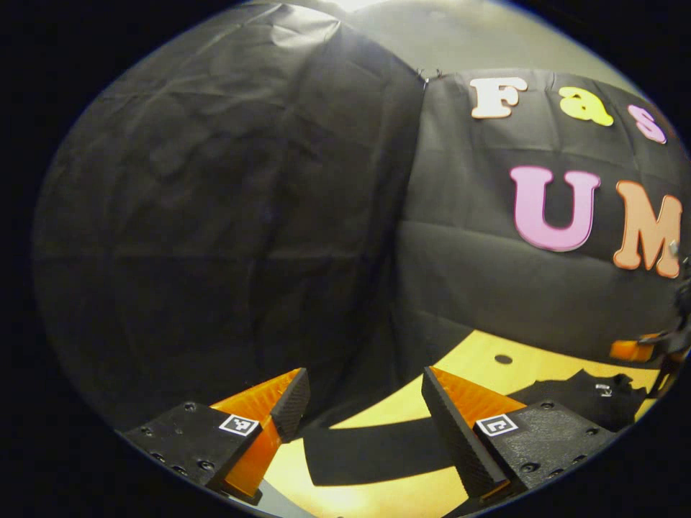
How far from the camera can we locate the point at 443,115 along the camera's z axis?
2.490 feet

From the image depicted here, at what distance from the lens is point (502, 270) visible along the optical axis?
0.625 metres

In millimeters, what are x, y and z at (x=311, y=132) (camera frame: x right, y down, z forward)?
(-97, -372, 503)

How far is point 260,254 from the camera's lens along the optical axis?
49.8 centimetres

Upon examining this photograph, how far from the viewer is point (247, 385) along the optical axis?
0.510 meters

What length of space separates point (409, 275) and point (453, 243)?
24.4cm

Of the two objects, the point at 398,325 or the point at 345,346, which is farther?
the point at 398,325

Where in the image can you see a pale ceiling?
[455, 36]

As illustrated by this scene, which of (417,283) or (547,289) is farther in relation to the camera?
(417,283)

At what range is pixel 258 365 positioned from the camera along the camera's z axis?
53.3 centimetres

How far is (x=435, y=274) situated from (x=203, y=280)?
766mm

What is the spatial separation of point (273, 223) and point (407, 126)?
2.428 ft

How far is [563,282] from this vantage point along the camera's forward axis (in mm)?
455

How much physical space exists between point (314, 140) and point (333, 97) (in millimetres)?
194

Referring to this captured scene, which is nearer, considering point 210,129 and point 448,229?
point 210,129

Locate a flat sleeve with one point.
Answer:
[375,450]

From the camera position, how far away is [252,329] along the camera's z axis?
0.512 m

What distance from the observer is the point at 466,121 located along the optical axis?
2.229 ft

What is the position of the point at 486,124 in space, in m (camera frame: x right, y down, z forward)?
(0.527, -0.603, 0.613)
